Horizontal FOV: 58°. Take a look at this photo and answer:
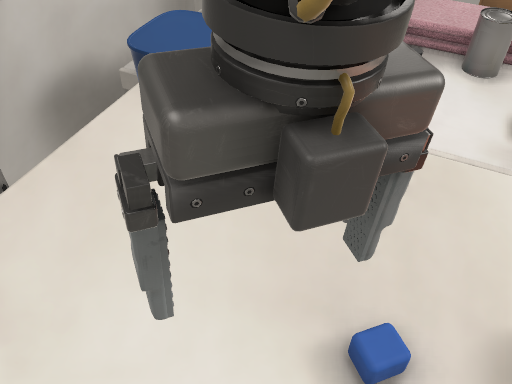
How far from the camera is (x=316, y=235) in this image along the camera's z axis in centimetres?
50.4

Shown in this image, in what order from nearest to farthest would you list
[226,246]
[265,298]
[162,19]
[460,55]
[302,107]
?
[302,107], [265,298], [226,246], [162,19], [460,55]

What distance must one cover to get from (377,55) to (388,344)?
0.299 meters

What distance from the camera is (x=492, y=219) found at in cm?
52.6

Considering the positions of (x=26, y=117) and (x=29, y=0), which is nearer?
(x=29, y=0)

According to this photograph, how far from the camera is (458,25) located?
1.371m

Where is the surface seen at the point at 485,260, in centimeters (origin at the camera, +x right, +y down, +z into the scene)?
(23.9, 7.1, 48.3)

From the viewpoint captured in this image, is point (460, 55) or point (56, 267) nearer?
point (56, 267)

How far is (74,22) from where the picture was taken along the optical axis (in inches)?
58.24

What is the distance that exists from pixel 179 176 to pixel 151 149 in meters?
0.038

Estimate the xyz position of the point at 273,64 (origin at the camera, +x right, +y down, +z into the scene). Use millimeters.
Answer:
(5, -39, 142)

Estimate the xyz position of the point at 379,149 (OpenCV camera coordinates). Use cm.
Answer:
(4.1, -1.4, 15.4)

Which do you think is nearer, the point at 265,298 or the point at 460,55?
the point at 265,298

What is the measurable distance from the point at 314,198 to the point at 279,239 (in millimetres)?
345

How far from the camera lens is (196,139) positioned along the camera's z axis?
5.88 inches

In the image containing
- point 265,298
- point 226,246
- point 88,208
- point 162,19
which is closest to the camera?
point 265,298

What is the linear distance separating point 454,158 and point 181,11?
833mm

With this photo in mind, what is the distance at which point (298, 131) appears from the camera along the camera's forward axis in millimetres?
155

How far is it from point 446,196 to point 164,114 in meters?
0.480

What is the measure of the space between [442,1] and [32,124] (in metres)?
1.362

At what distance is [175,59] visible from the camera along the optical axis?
6.61 inches

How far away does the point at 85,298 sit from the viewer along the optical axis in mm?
442

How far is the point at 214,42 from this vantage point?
0.160 metres
